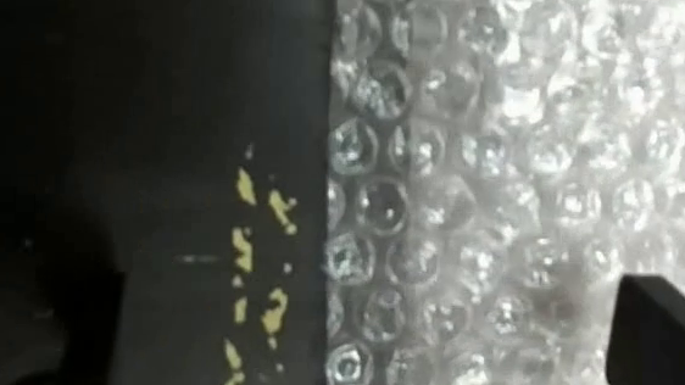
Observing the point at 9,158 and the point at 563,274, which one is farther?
the point at 563,274

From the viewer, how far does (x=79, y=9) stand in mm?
155

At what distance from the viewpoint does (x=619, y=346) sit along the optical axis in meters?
0.168

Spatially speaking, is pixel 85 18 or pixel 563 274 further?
pixel 563 274

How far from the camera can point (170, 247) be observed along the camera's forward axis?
166 millimetres

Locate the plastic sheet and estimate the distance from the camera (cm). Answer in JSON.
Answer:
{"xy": [642, 81], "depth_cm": 17.9}

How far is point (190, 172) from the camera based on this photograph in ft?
0.542

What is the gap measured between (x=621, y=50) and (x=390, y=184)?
4.9cm

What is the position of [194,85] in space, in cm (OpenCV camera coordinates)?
(-2.7, -2.0, 16.3)

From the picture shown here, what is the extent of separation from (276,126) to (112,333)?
55 mm

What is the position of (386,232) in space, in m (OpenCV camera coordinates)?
(0.008, 0.008, 0.173)

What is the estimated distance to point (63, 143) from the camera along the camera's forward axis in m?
0.158

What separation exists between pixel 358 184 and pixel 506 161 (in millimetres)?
28

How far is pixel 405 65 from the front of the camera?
0.552ft

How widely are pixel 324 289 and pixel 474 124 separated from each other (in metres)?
0.042

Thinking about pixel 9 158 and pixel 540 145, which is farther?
pixel 540 145

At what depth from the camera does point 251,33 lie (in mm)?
164

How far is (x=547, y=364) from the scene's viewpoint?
0.186m
